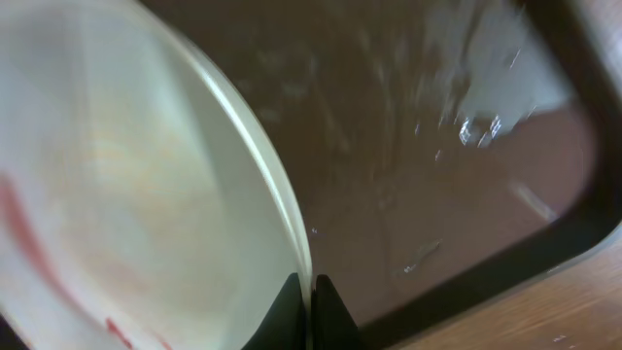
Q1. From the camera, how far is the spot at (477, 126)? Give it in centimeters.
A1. 15.4 cm

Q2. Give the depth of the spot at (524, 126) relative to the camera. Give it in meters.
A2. 0.151 m

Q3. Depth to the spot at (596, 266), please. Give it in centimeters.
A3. 16.9 cm

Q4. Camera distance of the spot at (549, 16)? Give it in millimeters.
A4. 136 mm

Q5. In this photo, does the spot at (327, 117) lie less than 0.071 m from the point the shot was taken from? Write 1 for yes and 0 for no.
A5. 0

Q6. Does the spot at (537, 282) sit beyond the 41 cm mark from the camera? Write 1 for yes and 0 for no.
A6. 0

